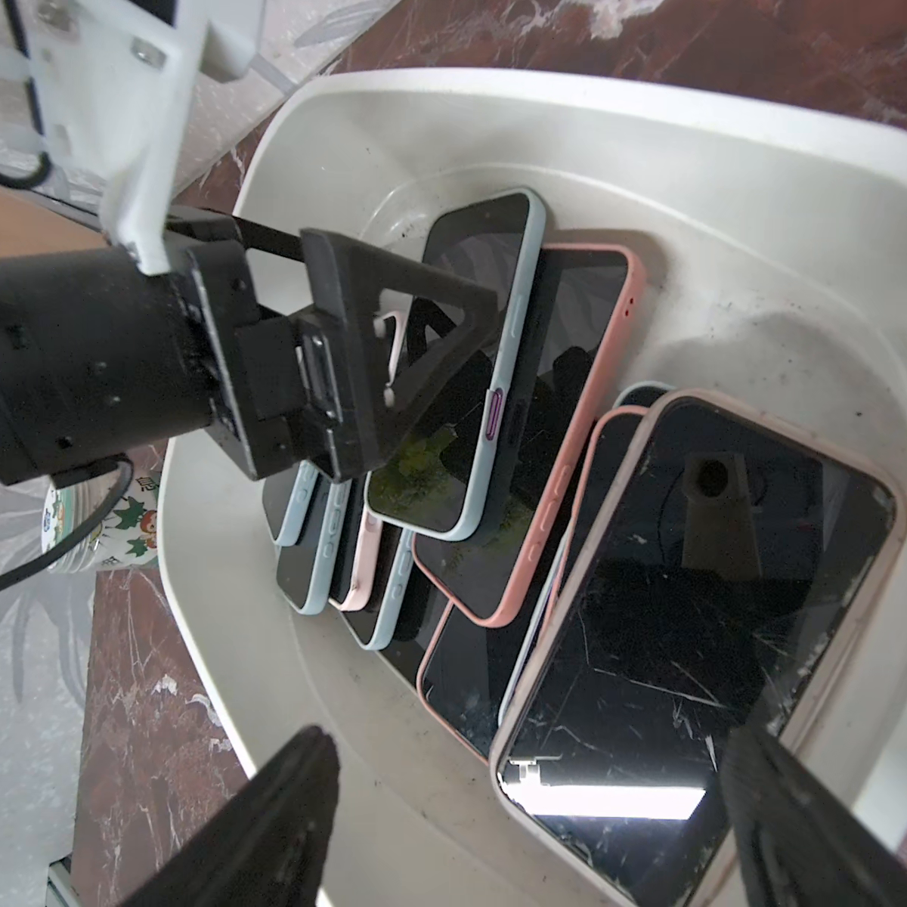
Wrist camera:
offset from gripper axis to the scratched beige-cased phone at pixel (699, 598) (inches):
2.1 to the right, then 0.9 down
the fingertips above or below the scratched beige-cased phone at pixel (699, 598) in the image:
below
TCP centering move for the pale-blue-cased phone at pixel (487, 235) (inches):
0.8 to the left, then 2.7 up
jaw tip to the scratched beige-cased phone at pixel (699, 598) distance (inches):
3.5
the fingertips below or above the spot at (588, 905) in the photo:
above
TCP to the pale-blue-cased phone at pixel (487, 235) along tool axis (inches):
7.6
